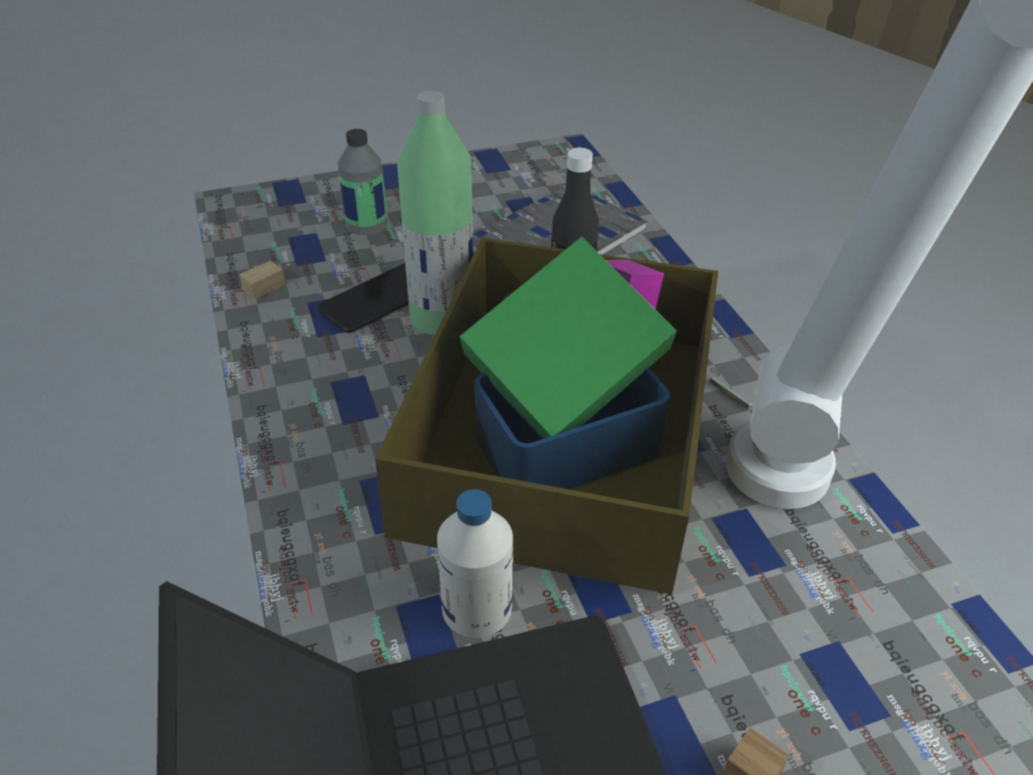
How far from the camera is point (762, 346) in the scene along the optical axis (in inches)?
46.82

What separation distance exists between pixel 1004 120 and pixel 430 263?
646 millimetres

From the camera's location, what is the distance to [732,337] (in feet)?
3.943

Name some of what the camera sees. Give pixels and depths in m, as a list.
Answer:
- block [262,279]: 1.245 m
- box [567,341]: 0.972 m

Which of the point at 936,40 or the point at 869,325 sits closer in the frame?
the point at 869,325

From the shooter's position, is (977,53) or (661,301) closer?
(977,53)

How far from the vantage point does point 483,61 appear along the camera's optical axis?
3.751 meters

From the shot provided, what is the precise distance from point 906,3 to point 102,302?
3307mm

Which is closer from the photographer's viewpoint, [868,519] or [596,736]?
[596,736]

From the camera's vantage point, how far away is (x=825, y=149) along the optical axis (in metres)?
3.214

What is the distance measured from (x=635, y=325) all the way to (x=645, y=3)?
3.779 m

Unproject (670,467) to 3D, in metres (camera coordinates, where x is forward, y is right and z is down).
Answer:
(1.023, 0.174, 0.090)

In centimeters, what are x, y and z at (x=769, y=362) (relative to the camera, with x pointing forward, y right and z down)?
(96.4, 27.0, -2.6)

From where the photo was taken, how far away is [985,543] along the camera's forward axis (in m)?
1.910

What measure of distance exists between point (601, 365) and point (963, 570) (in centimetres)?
128.4

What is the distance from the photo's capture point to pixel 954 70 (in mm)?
679

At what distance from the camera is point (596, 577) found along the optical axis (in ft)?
2.979

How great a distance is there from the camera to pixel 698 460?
3.396ft
